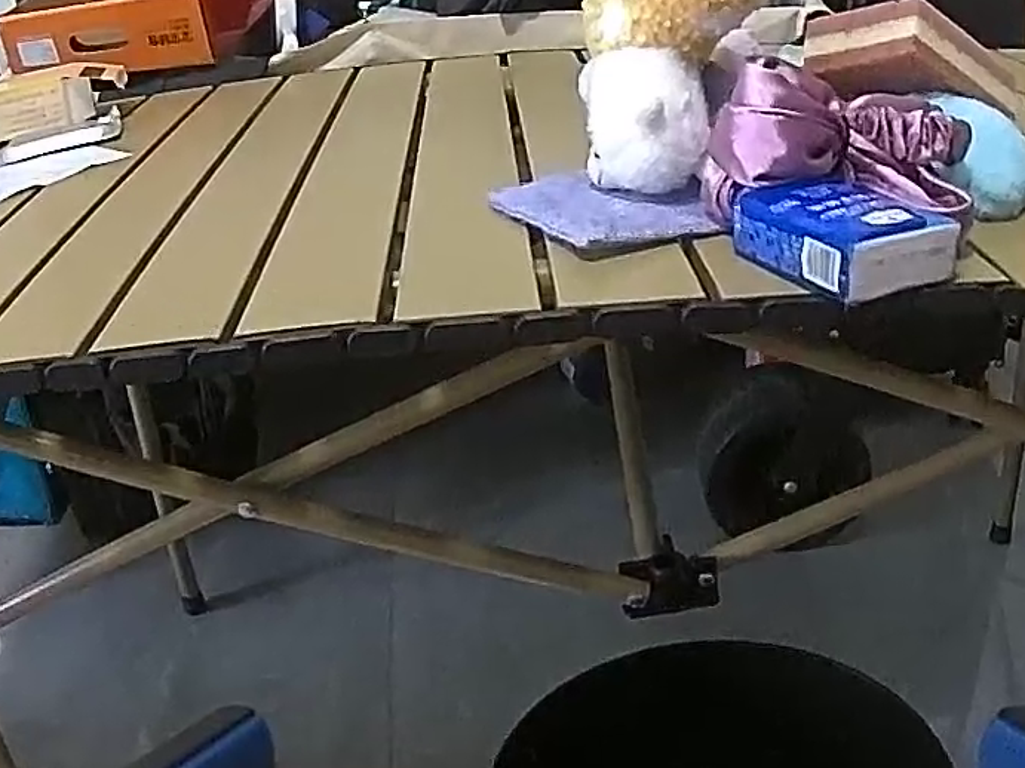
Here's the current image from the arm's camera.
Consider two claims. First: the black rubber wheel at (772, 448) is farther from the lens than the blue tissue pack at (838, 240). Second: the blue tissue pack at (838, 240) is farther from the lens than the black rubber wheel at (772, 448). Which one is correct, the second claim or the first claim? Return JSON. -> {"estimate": "the first claim"}
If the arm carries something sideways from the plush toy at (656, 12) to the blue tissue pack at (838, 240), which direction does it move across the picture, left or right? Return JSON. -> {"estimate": "right"}
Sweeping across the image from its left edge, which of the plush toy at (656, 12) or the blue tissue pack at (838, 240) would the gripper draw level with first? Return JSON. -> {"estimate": "the plush toy"}
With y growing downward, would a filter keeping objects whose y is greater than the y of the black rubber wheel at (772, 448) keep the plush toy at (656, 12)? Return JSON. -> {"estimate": "no"}
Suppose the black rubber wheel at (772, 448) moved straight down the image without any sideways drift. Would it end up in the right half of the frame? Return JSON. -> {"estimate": "yes"}
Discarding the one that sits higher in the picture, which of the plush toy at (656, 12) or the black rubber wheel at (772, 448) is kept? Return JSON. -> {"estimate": "the black rubber wheel"}
